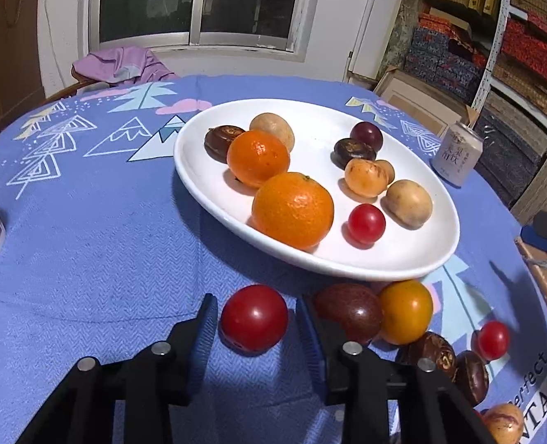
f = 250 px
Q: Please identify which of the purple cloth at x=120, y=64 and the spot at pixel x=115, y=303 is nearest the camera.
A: spot at pixel x=115, y=303
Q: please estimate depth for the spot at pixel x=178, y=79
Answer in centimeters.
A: 39.3
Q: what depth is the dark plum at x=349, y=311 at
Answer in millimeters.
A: 103
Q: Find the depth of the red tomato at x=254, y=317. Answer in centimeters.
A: 10.1
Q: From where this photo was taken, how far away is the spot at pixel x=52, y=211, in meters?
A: 0.149
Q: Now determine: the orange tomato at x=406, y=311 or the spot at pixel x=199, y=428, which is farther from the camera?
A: orange tomato at x=406, y=311
